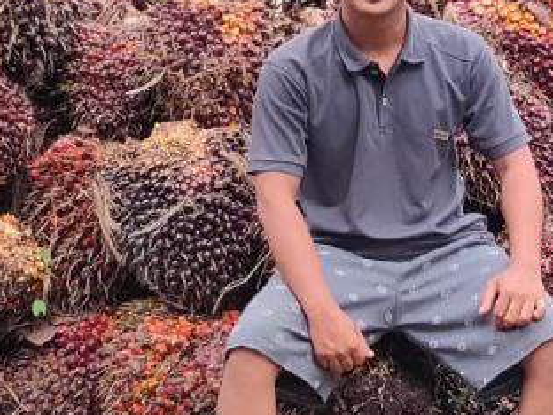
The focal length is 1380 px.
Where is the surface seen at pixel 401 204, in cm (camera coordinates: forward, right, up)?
(270, 24, 1)

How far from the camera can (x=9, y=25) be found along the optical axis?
3507 millimetres

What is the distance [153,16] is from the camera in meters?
3.53

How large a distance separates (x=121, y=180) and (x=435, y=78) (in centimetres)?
85

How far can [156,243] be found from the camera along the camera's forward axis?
9.99ft

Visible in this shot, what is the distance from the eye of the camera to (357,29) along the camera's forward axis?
8.77ft

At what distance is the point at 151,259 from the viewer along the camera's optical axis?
3062 millimetres

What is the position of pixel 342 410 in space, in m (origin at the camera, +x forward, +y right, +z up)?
(2.63, 0.13, -0.38)

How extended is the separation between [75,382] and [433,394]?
894 millimetres

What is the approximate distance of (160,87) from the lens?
3444 mm

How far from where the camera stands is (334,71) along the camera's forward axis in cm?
265

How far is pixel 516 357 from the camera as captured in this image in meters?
2.54

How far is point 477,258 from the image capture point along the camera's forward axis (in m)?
2.67

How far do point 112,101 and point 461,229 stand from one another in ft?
3.67

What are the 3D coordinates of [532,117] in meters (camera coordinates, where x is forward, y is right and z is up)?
(3.21, 0.60, 0.21)
